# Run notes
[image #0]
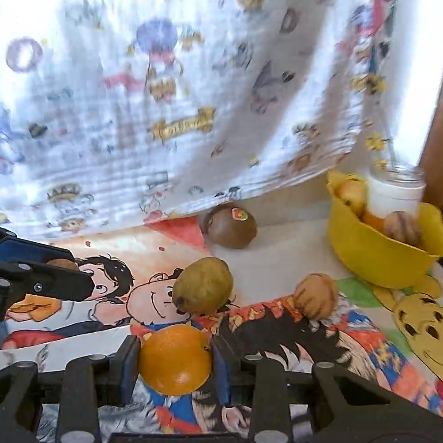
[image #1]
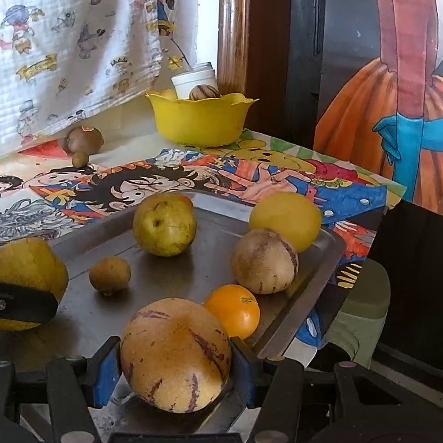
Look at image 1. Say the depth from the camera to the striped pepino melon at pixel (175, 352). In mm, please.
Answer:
114
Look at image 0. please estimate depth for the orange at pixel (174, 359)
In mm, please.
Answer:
124
